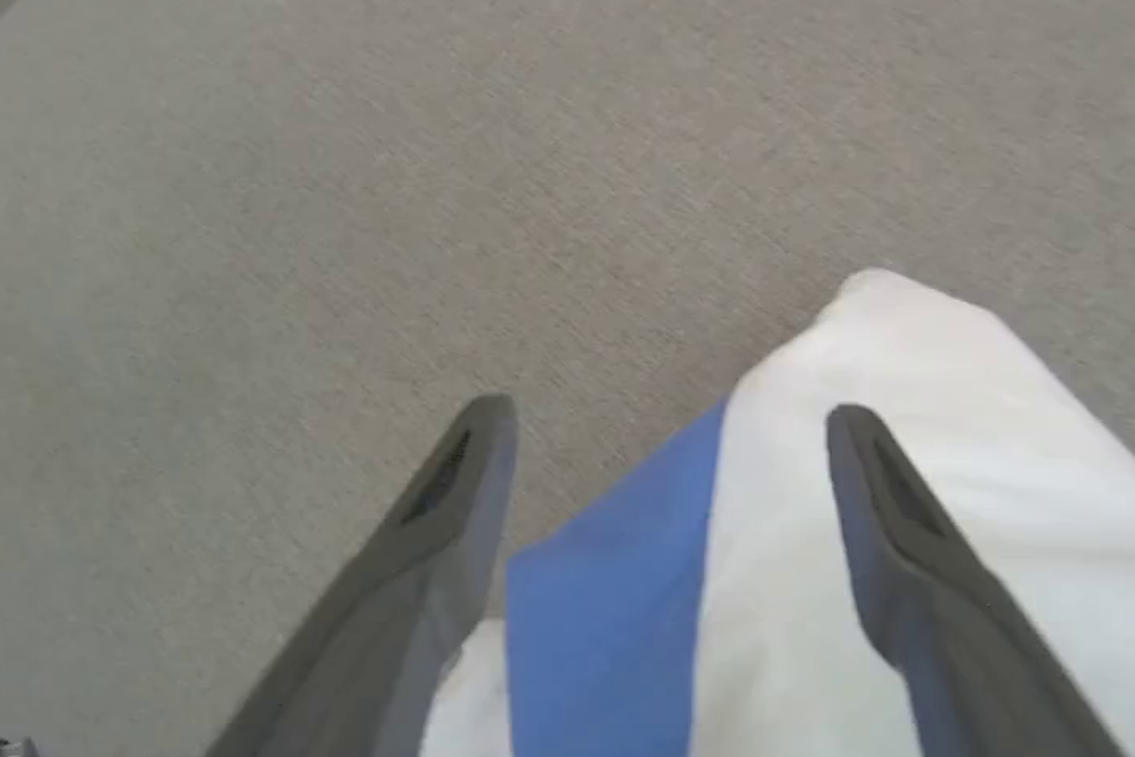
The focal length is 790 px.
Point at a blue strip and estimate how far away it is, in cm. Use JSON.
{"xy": [609, 582], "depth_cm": 16.8}
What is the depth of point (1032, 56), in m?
0.243
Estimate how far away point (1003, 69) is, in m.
0.243
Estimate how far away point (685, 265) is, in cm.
23.7
